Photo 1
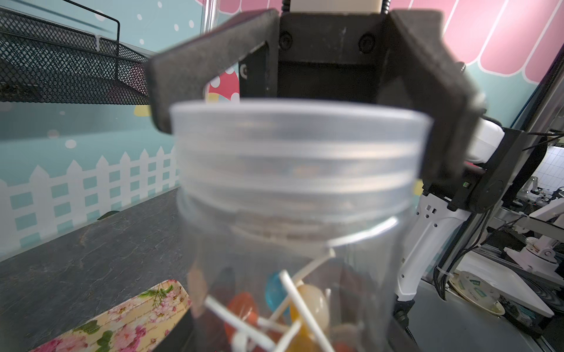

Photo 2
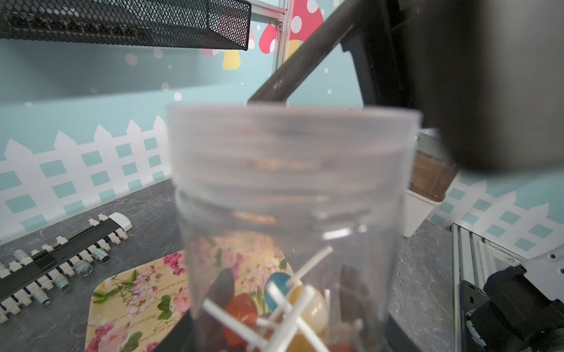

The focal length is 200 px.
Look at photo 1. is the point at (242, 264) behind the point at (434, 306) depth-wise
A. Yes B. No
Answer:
B
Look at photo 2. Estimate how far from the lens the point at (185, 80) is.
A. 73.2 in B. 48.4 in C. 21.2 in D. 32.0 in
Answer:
C
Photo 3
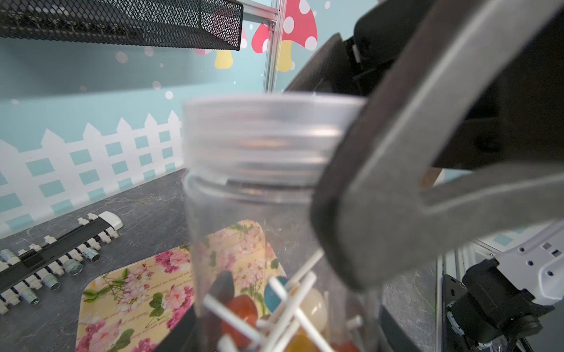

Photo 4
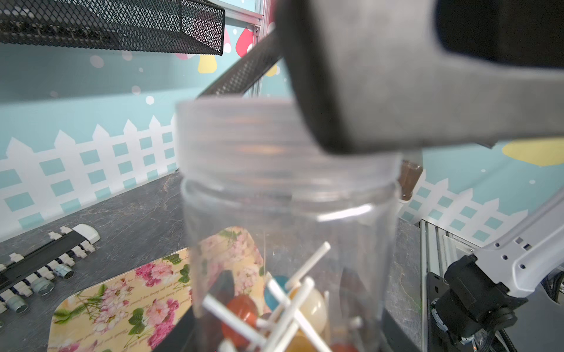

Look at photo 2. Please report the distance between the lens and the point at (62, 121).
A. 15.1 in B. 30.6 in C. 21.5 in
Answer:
A
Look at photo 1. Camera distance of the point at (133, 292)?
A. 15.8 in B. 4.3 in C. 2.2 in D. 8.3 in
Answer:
A
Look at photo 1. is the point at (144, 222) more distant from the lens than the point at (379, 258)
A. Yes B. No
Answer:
A
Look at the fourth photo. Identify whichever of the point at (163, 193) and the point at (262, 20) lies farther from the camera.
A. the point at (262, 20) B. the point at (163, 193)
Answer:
A
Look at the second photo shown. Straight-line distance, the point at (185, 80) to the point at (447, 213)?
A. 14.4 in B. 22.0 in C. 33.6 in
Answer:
C
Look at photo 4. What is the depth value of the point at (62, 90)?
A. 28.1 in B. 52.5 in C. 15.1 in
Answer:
C
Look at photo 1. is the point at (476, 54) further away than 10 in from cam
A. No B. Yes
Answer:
B
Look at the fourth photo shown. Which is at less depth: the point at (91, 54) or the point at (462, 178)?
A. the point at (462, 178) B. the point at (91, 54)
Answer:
B
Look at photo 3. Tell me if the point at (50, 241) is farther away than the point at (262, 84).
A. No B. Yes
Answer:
A
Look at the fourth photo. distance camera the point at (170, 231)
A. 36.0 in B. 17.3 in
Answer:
B
